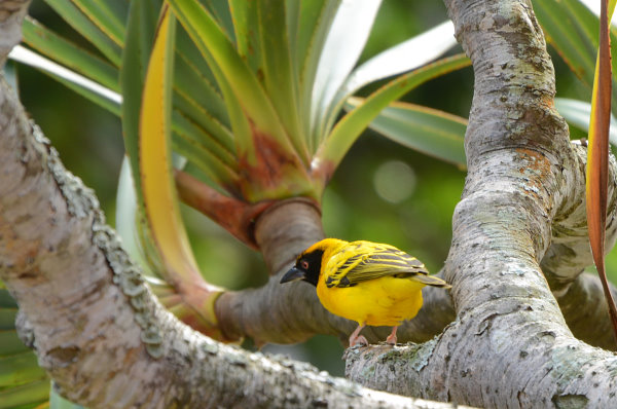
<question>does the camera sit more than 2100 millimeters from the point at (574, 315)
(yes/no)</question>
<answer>No.</answer>
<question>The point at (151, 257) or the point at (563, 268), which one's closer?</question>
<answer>The point at (563, 268).</answer>
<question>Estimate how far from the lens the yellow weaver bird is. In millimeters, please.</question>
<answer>1048 millimeters.</answer>
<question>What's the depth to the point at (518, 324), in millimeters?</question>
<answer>725 millimeters.</answer>
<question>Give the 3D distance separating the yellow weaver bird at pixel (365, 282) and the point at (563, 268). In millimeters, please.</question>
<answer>175 millimeters.</answer>
